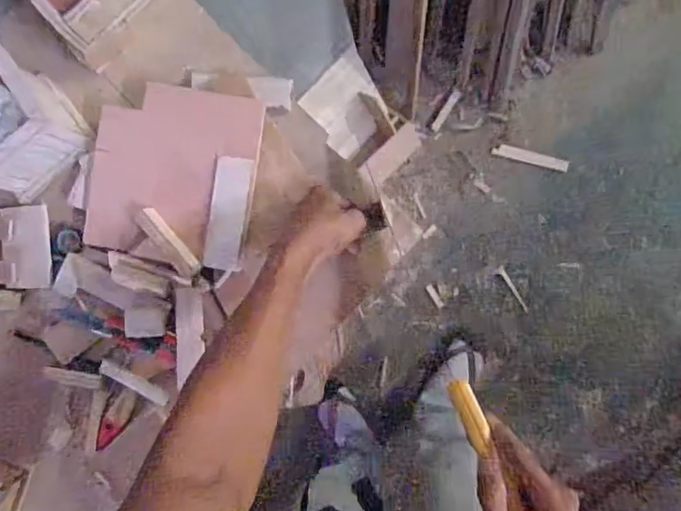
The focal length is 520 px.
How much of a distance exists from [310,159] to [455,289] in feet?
2.819

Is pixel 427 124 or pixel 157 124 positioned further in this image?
pixel 427 124

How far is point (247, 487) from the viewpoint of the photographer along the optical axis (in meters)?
0.344

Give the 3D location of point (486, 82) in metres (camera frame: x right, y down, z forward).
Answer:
(0.362, -0.433, 1.324)

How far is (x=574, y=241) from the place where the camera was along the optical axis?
1391mm

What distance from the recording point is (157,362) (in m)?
0.568

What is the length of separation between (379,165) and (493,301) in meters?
0.456

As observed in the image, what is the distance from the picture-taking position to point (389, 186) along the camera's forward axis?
1329 millimetres

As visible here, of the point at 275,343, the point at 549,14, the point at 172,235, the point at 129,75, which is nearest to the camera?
the point at 275,343

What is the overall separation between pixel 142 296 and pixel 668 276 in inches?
50.93

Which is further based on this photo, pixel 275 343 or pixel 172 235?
pixel 172 235

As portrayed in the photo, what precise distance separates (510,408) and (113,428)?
1.009m

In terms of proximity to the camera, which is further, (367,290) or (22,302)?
(367,290)

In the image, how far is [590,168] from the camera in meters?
1.375

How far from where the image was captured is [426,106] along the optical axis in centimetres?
131.9

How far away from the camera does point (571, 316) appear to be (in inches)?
54.70

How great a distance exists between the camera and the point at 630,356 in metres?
1.351

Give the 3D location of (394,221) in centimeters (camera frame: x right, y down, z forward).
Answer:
(14.1, -9.0, 136.8)

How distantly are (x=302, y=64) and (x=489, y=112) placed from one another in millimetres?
566

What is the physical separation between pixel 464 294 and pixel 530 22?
67.3 cm

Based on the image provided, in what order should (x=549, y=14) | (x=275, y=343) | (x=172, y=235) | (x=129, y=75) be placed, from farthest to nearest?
(x=549, y=14), (x=129, y=75), (x=172, y=235), (x=275, y=343)

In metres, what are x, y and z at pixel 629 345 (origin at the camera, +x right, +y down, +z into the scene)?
(0.722, 0.226, 1.354)

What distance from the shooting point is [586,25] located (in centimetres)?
130.3
